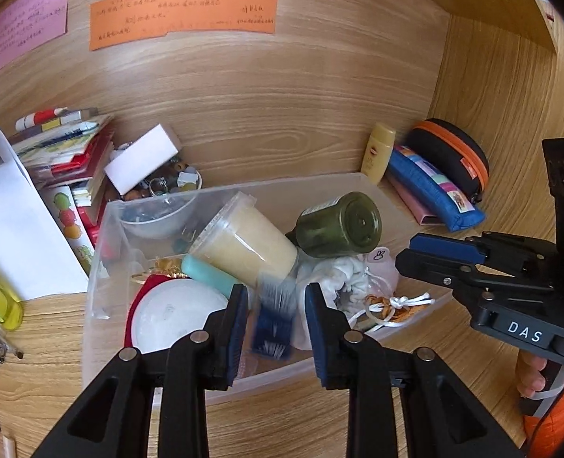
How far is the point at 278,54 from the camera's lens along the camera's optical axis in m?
0.230

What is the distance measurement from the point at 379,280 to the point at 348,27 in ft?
1.003

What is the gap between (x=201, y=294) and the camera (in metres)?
0.122

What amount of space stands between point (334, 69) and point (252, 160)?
0.170 meters

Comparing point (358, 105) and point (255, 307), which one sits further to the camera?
point (358, 105)

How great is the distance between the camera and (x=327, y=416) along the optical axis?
0.451 feet

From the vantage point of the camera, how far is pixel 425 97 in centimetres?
33.7

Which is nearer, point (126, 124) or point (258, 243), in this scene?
point (258, 243)

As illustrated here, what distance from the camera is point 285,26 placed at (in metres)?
0.207

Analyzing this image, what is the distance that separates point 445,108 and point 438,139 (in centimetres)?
9.7

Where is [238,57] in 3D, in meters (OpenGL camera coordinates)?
(-0.047, 0.192, -0.218)

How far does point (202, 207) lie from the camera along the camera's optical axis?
0.208 meters

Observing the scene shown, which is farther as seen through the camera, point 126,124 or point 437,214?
point 437,214

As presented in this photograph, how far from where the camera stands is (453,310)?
0.693 feet

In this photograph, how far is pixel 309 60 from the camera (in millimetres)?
247

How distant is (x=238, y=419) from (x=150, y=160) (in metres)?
0.225

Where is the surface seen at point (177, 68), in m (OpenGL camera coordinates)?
(-0.111, 0.174, -0.200)

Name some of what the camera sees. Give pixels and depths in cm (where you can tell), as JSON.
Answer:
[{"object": "cream cup", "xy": [246, 243], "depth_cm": 16.2}, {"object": "clear plastic bin", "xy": [251, 387]}, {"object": "white round lid", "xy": [178, 314], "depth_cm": 11.5}, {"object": "green jar", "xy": [340, 227], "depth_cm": 14.5}, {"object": "blue box", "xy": [273, 322], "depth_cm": 15.6}]
